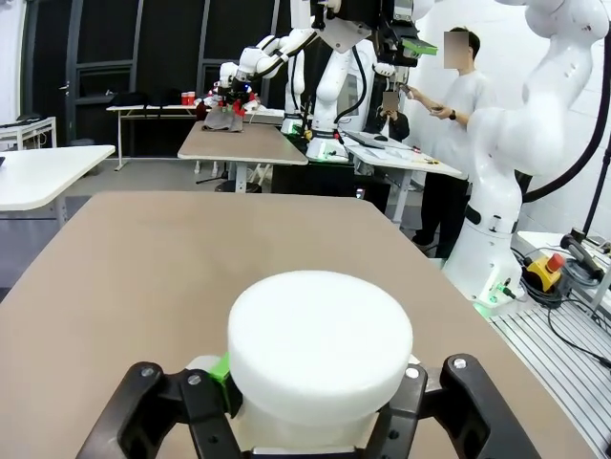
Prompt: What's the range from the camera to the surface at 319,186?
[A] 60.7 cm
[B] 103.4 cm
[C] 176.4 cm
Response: C

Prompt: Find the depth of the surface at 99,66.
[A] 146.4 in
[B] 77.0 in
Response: A

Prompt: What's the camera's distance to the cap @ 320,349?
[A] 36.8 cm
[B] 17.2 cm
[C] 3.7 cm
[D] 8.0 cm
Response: D

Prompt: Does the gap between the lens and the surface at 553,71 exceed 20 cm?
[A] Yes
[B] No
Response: A

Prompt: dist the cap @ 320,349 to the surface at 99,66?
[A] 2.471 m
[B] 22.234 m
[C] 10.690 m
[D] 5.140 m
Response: D

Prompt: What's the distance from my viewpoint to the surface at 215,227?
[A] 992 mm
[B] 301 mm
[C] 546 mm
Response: C

